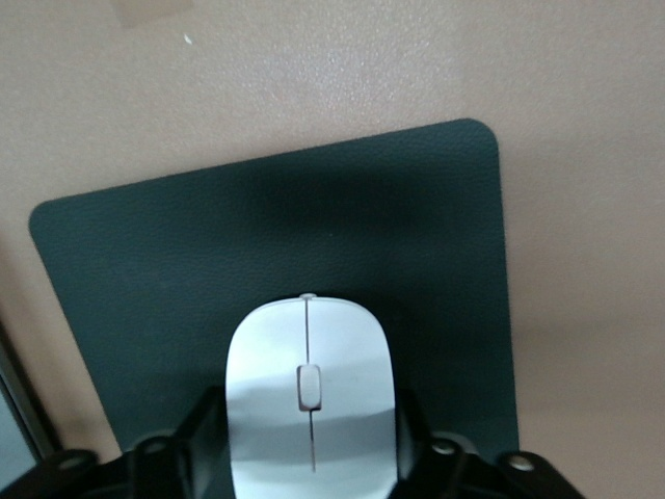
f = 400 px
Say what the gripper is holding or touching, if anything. The gripper's black jaws are on either side of a white computer mouse and appear to be gripping it.
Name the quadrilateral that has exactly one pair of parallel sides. A trapezoid (trapezium in British English)
What depth would a depth sensor at the camera report for the point at column 134, row 111? [centimeters] Around 12.9 cm.
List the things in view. White computer mouse, dark mouse pad, black gripper jaws, beige surface, dark-edged object at the lower left
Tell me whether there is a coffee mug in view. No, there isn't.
